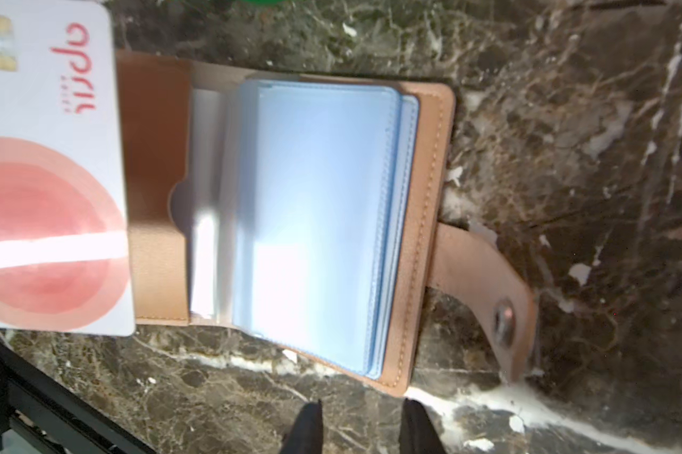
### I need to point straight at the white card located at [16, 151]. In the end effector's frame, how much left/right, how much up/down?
Go 86 mm left and 61 mm up.

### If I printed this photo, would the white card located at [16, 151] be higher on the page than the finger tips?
Yes.

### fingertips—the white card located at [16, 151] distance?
108 mm in a straight line.

